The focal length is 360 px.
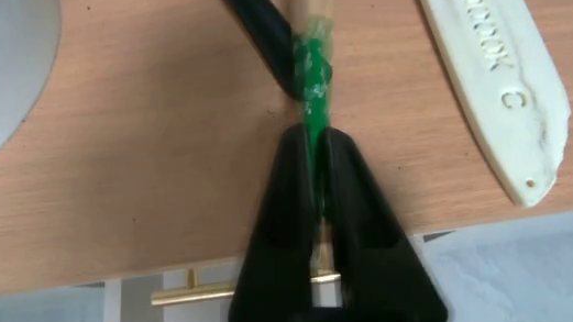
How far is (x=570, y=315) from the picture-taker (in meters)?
0.788

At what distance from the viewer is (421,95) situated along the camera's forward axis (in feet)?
0.507

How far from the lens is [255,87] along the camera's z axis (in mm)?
157

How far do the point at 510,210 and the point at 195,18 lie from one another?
6.39 inches

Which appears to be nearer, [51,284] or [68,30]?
[51,284]

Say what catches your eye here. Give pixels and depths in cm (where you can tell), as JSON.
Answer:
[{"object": "black-handled utensil", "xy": [238, 4], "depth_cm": 16.4}, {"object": "white-handled utensil", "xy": [487, 55]}]

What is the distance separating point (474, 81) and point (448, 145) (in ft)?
0.105

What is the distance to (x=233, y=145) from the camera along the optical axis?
0.481 feet

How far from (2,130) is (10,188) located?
0.093 feet

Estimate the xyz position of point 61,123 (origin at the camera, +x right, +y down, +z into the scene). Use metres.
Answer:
(-0.097, -0.016, 0.154)

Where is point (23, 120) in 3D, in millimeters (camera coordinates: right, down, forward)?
(-114, -18, 156)

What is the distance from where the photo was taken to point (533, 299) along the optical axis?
31.45 inches

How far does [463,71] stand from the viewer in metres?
0.154

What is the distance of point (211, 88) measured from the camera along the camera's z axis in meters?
0.158

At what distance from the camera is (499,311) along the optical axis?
0.799 metres

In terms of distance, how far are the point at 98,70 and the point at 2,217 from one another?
0.236ft
